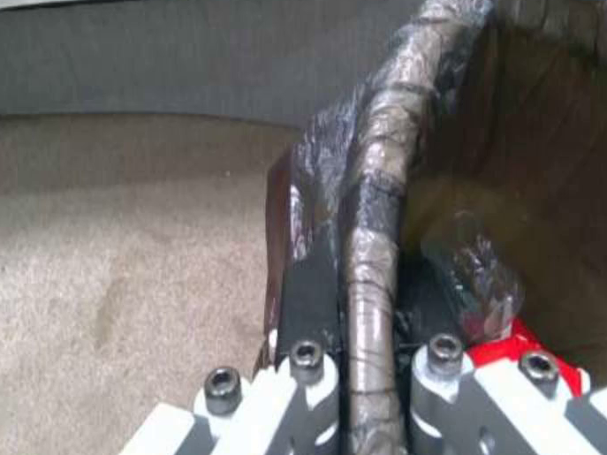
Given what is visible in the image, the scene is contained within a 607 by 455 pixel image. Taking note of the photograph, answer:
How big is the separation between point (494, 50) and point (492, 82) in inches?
0.42

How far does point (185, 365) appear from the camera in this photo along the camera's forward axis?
1.627ft

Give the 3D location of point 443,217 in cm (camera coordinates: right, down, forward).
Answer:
(6.2, -0.3, 18.9)

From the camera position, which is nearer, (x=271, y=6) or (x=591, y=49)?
(x=591, y=49)

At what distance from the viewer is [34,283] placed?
0.546 m

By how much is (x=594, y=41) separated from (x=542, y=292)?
0.337ft

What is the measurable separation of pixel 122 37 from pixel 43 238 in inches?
9.42

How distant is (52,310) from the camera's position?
0.528m

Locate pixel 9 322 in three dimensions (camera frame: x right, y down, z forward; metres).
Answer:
(-0.357, 0.086, 0.520)

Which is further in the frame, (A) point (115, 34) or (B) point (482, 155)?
(A) point (115, 34)

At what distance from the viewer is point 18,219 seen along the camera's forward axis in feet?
1.959

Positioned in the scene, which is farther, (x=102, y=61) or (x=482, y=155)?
(x=102, y=61)

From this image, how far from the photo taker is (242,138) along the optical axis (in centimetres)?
68.6

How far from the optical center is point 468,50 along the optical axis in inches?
5.59

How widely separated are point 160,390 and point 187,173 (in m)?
0.259

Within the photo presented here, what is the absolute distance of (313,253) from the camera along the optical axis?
13.5 centimetres

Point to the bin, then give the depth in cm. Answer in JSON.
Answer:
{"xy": [598, 137], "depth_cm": 18.1}

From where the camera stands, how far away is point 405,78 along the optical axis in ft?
0.427
